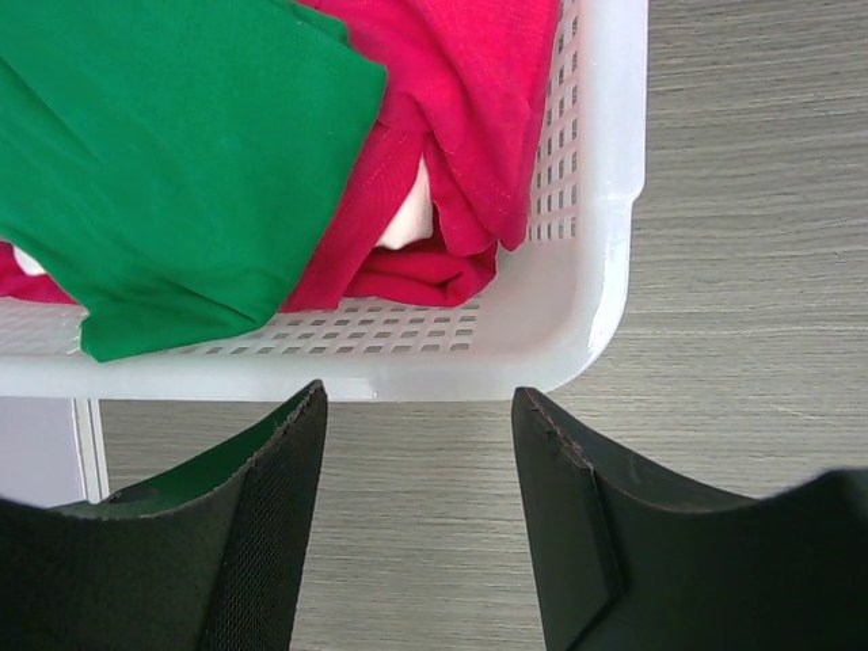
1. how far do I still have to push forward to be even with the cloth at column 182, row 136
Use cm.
8.0
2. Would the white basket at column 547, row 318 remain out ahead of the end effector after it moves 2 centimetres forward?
Yes.
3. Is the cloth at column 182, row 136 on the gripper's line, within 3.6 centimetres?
No.
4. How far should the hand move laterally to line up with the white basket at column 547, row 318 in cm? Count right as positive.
4.0
